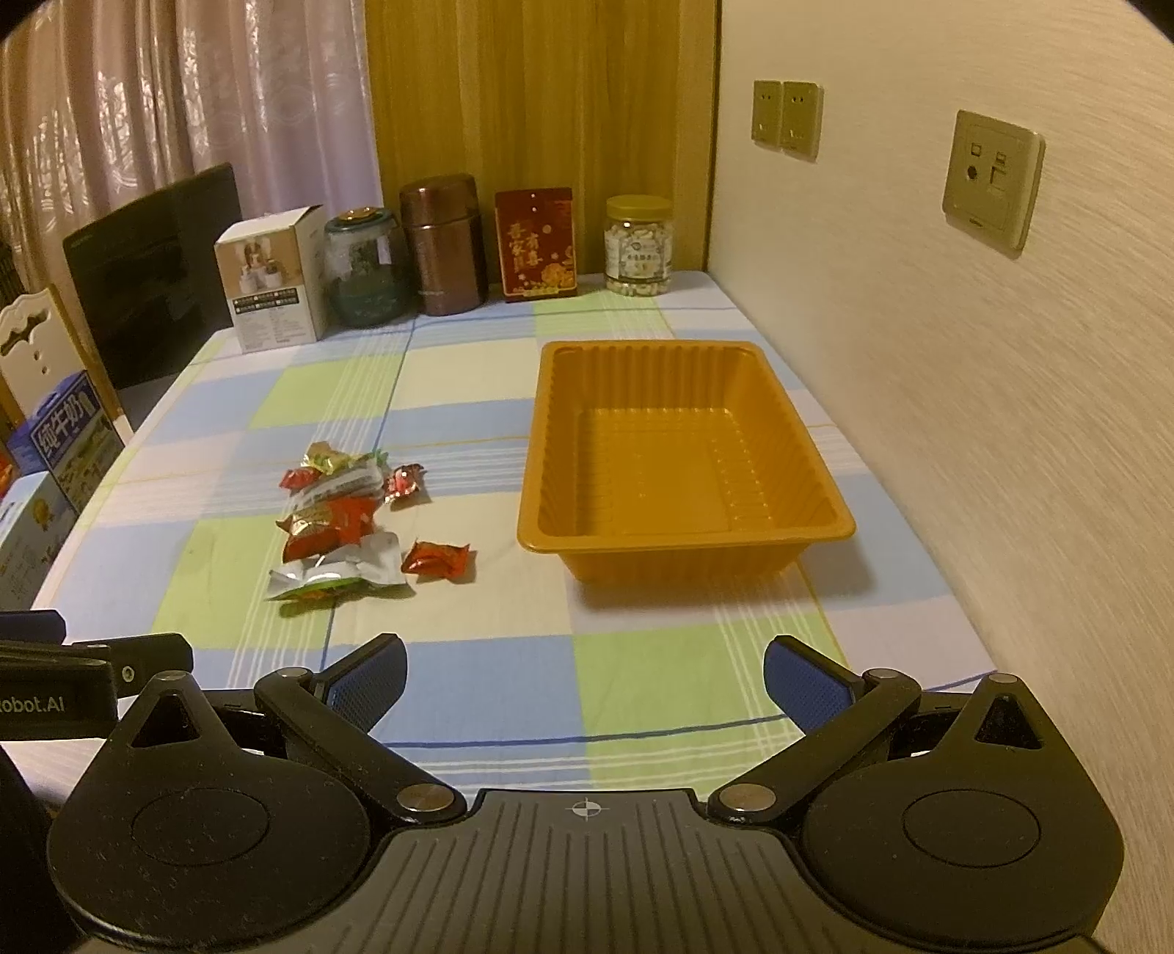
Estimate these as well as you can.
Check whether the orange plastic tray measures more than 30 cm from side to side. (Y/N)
N
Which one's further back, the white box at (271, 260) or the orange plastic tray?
The white box is farther.
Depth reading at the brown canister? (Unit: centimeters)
63.2 cm, roughly.
